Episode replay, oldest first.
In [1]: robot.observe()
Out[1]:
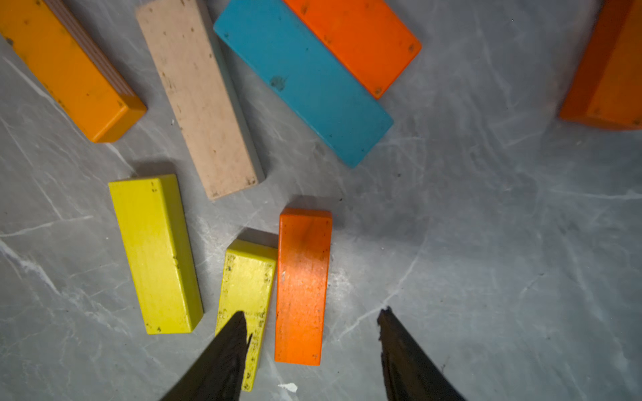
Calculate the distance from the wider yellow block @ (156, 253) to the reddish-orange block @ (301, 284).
0.08 m.
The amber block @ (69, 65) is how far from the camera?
0.11 m.
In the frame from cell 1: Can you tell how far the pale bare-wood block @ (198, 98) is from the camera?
0.11 m.
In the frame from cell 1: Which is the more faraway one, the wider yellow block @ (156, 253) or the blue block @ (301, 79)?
The wider yellow block.
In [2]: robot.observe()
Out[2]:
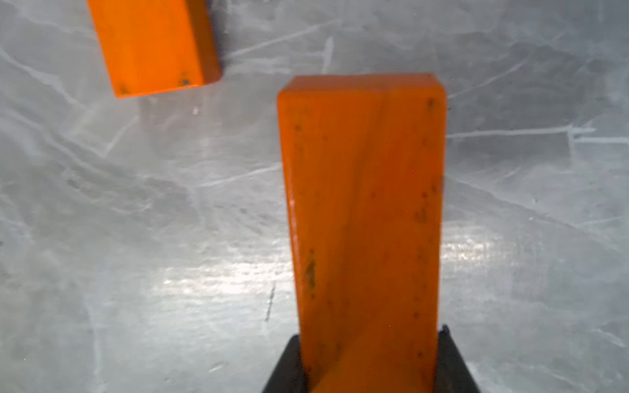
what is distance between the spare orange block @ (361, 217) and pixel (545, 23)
0.09 m.
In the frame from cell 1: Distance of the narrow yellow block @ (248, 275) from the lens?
0.13 m.
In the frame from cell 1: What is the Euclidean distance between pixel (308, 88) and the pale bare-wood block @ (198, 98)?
0.06 m.
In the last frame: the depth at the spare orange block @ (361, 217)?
0.07 m.
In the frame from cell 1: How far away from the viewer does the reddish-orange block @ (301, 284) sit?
0.13 m.
